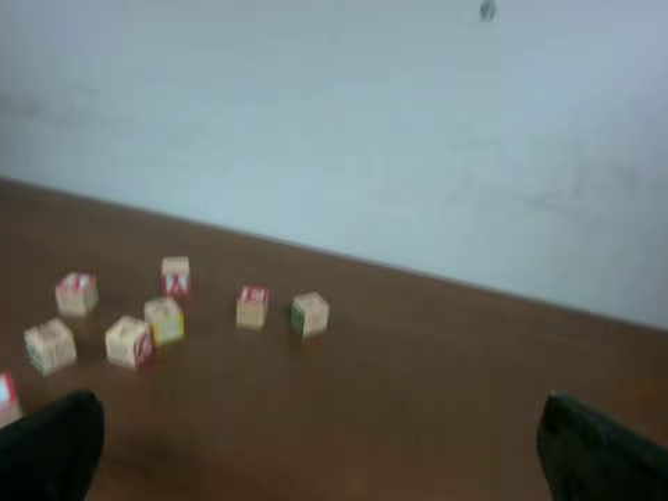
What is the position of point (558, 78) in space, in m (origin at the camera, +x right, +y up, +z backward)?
(0.250, 0.192, -0.508)

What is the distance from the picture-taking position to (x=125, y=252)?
1.968ft

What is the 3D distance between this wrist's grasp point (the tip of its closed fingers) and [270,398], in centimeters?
33.8

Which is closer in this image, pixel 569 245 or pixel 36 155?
pixel 569 245

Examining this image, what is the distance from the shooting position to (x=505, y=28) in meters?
0.499

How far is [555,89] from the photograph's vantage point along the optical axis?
513mm

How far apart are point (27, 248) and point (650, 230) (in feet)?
2.593

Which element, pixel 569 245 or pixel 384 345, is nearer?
pixel 384 345

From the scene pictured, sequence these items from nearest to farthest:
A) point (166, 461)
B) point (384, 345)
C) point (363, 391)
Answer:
point (166, 461) → point (363, 391) → point (384, 345)

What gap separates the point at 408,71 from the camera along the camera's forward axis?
0.542m

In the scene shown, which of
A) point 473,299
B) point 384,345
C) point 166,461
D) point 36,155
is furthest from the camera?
point 36,155

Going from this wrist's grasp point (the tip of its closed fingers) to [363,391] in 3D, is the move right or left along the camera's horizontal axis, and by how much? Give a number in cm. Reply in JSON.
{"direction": "right", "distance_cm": 3.2}

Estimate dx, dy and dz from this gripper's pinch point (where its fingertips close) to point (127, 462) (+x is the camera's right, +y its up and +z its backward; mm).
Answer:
(-153, -127, -241)

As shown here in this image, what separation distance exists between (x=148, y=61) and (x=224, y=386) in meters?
0.463

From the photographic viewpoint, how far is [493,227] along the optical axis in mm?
602

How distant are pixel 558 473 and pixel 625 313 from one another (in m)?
0.628

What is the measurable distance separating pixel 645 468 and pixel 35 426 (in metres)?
0.095

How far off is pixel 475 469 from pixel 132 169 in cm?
62.2

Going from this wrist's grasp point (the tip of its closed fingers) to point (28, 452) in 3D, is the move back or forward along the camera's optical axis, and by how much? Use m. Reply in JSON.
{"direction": "back", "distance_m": 0.025}

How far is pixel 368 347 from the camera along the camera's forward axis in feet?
1.625

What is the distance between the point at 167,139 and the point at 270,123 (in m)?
0.168

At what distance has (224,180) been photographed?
0.667 m

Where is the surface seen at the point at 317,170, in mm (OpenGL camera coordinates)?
(-22, 111, -625)

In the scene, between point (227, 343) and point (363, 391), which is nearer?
point (363, 391)

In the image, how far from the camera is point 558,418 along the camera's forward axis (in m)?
0.090

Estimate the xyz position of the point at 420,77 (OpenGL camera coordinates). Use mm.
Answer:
(104, 207, -541)

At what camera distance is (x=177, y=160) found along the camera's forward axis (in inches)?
26.45
